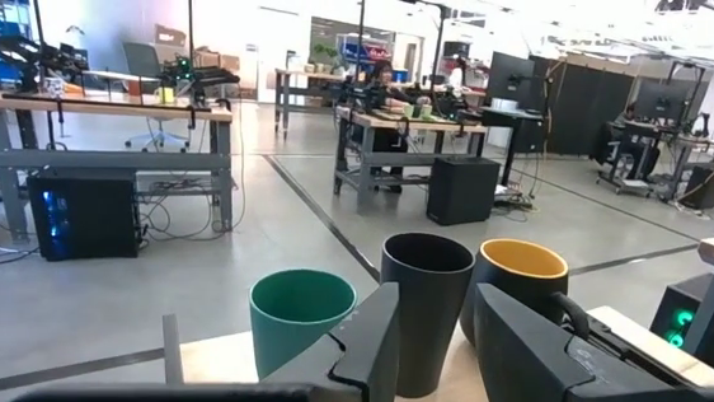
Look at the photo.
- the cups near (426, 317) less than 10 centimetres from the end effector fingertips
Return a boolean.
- false
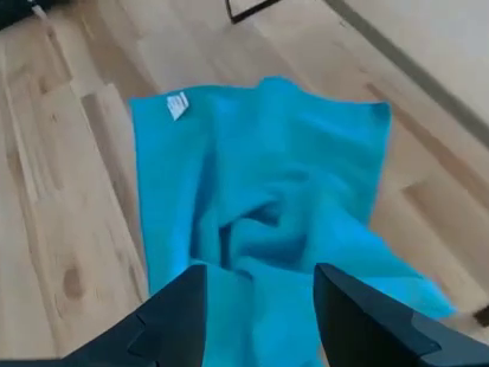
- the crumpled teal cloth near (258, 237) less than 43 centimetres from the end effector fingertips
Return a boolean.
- true
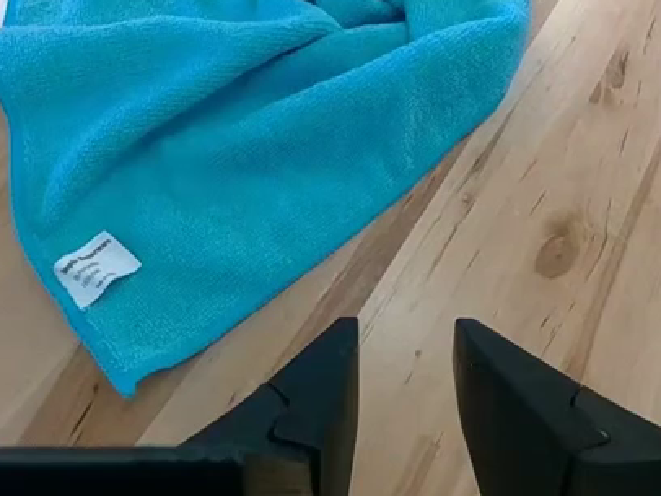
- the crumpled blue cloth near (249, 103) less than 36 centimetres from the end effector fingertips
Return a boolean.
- true
